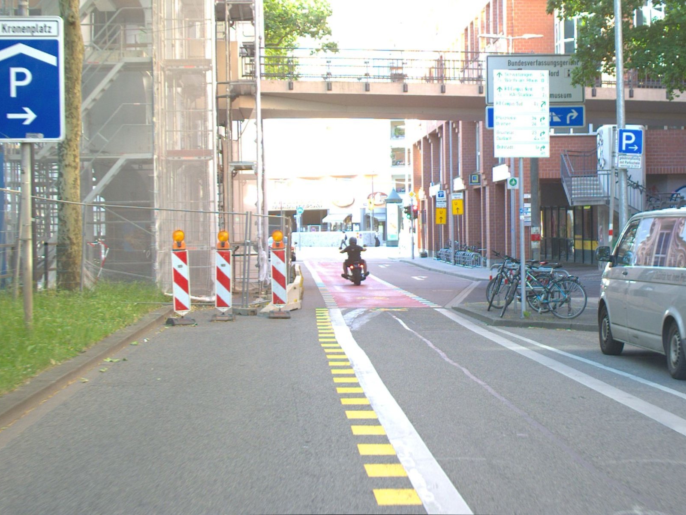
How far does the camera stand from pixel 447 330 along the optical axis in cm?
2412

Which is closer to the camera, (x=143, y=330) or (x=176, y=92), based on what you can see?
(x=143, y=330)

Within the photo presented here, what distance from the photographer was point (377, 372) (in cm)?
1653

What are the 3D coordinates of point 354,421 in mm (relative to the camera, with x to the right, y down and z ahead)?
(95, 1359, 12285)

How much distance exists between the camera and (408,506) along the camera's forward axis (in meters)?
8.39

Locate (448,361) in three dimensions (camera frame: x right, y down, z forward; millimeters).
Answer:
(1288, 1264, 17992)

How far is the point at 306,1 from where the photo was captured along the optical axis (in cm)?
5815

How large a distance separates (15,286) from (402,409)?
10.7 meters

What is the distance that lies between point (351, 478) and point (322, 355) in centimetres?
950

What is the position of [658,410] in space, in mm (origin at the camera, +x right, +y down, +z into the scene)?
(2818, 1351, 13077)

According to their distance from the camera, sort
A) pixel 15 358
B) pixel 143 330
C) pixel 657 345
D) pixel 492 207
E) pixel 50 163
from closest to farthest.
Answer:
1. pixel 15 358
2. pixel 657 345
3. pixel 143 330
4. pixel 50 163
5. pixel 492 207

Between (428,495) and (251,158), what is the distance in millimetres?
32925

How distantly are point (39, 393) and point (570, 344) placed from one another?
392 inches

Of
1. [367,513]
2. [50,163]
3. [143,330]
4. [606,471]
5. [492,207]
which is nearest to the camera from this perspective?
[367,513]

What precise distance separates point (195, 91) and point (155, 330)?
15.5m

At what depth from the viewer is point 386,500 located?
8499 mm

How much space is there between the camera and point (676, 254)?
16.5 meters

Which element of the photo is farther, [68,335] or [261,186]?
[261,186]

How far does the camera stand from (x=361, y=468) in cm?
974

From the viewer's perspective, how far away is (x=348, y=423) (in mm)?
12139

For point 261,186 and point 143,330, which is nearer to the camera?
point 143,330

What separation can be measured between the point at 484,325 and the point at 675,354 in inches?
356

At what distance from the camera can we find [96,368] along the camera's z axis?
16.2 metres
